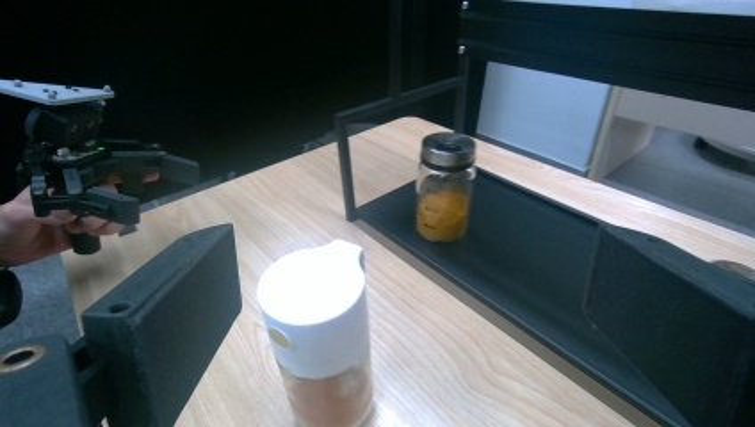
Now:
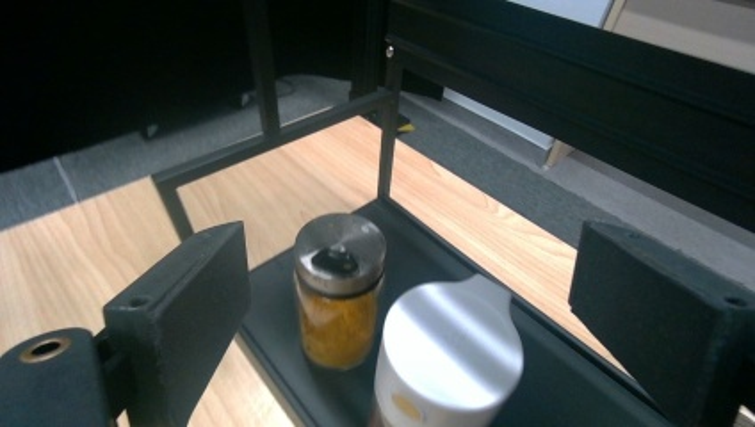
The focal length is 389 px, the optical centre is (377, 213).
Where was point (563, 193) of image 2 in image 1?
hidden
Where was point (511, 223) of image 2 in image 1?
[554, 174]
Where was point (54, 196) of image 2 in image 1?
hidden
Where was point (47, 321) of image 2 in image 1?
[243, 232]
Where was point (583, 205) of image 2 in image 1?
hidden
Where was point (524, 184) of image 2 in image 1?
hidden
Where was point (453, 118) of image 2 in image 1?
hidden
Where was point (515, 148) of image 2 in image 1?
hidden
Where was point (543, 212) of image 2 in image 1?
hidden
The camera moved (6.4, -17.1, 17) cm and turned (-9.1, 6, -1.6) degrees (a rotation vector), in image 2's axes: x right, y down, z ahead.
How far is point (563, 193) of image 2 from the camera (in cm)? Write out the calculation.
Same point in image 1: hidden, so can't triangulate
Depth ≈ 151.4 cm
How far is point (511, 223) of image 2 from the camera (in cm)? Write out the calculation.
Same point in image 1: (554, 174)
Lens distortion: small
Without the rotation = (554, 174) rotated by (9.1, -6, 1.6) degrees = (513, 117)
Disparity in y = 117 - 223 = -106 px
Pixels from centre = 117 - 213 = -96 px
Depth = (focal length · move down - pixels from centre · move ahead) / disparity = (389 · (-17.1) - (-96) · 17) / (-106) = (-6651.9 - (-1632)) / (-106) = -5019.9 / (-106) = 47.4 cm
